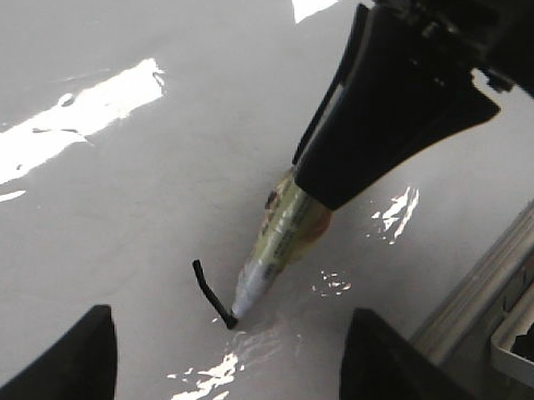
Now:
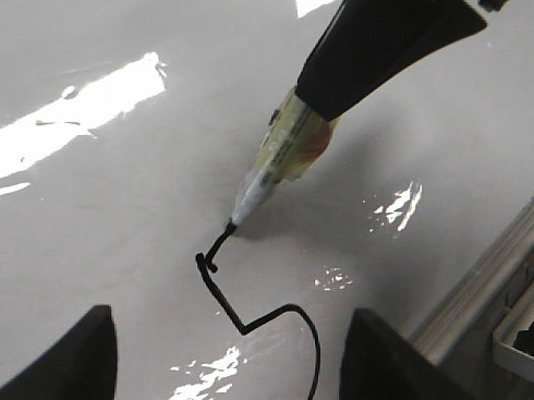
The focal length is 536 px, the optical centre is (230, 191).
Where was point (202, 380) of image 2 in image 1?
[199, 388]
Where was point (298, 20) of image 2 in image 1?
[294, 26]
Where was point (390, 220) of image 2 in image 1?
[387, 226]
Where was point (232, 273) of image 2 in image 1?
[229, 280]
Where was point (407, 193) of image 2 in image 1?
[403, 198]
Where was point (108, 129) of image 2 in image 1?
[104, 135]
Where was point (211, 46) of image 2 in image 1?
[208, 52]
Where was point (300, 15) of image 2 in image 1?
[296, 21]
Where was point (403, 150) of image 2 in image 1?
hidden
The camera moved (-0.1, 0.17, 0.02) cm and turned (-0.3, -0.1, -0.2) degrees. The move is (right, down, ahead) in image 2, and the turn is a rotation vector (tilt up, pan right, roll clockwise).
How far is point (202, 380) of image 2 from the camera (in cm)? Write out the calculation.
In image 1: (199, 388)
Lens distortion: small
Without the rotation = (199, 388) rotated by (0.3, 0.1, 0.2) degrees = (199, 385)
Disparity in y = 385 − 380 = 5 px, too small to triangulate
Estimated depth ≈ 23.6 cm
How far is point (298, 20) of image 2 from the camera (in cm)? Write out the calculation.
In image 1: (294, 26)
Lens distortion: small
Without the rotation = (294, 26) rotated by (0.3, 0.1, 0.2) degrees = (296, 23)
Disparity in y = 23 − 20 = 3 px, too small to triangulate
Estimated depth ≈ 34.0 cm
